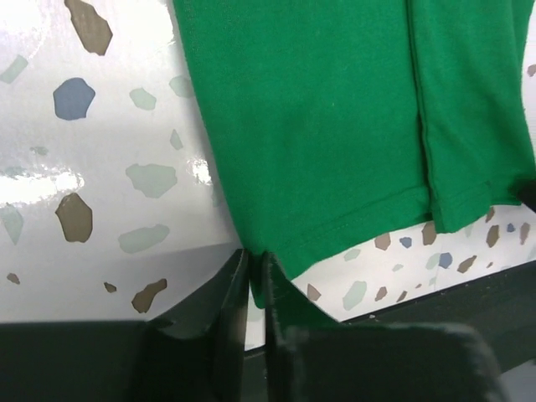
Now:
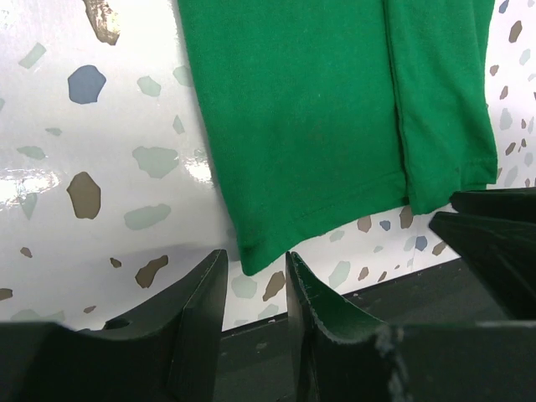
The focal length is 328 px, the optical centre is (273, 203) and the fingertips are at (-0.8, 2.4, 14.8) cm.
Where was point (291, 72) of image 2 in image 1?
[301, 79]
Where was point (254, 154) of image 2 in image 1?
[260, 170]
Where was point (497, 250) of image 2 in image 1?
out of view
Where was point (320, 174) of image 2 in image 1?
[333, 190]
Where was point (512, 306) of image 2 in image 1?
out of view
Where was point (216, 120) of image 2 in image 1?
[220, 133]
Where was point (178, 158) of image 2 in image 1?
[177, 176]
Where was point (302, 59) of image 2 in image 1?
[314, 64]
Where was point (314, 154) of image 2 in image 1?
[327, 168]
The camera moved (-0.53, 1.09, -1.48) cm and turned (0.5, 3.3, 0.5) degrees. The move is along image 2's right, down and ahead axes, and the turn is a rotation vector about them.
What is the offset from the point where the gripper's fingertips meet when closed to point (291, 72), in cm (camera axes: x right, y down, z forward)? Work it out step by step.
In image 1: (301, 79)
Lens distortion: small
Corrected for the turn = (301, 79) rotated by (-0.5, -3.3, -0.5) degrees = (281, 82)
Parallax in x = 281 - 291 = -10 px
Pixels from centre = 281 - 273 = 8 px
Depth = (focal length · move right - pixels from centre · move ahead) / parallax = (328 · (-0.53) - 8 · (-1.48)) / (-10) = (-173.84 - (-11.84)) / (-10) = -162 / (-10) = 16.2 cm
Right of the camera = (x - centre x) · depth / focal length = (291 - 273) · 16.2 / 328 = 0.9 cm
Down from the camera = (y - centre y) · depth / focal length = (72 - 203) · 16.2 / 328 = -6.5 cm
Offset = (right, down, depth) - fingertips = (0.9, -6.5, 16.2) - (-0.8, 2.4, 14.8) = (1.7, -8.9, 1.4) cm
Between the fingers? no
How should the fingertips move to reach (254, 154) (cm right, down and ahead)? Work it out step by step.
In image 1: (260, 170)
Lens distortion: small
Corrected for the turn = (260, 170) rotated by (-0.5, -3.3, -0.5) degrees = (241, 173)
Parallax in y = 173 - 154 = 19 px
Pixels from centre = 173 - 203 = -30 px
Depth = (focal length · move down - pixels from centre · move ahead) / parallax = (328 · 1.09 - (-30) · (-1.48)) / 19 = (357.52 - 44.4) / 19 = 313.12 / 19 = 16.5 cm
Right of the camera = (x - centre x) · depth / focal length = (254 - 273) · 16.5 / 328 = -1.0 cm
Down from the camera = (y - centre y) · depth / focal length = (154 - 203) · 16.5 / 328 = -2.5 cm
Offset = (right, down, depth) - fingertips = (-1.0, -2.5, 16.5) - (-0.8, 2.4, 14.8) = (-0.2, -4.9, 1.7) cm
Between the fingers? no
